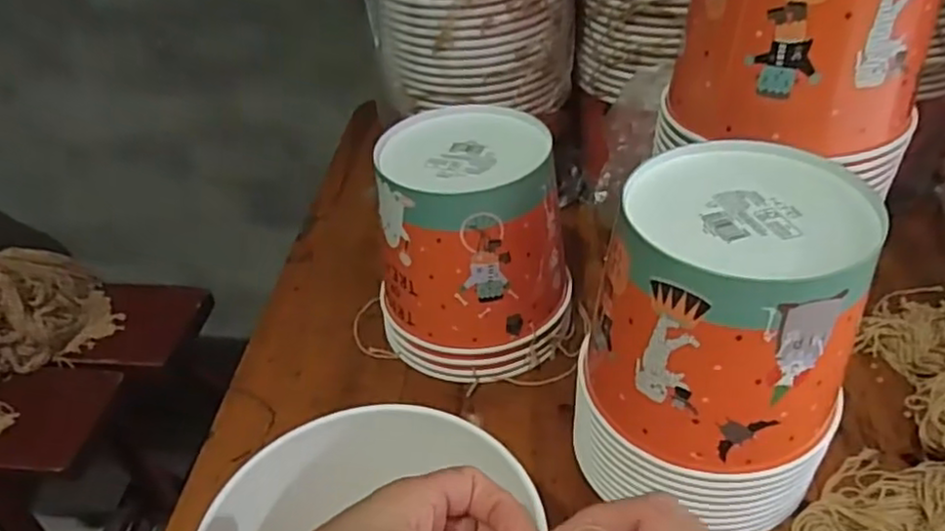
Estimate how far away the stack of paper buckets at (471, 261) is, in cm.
54.9
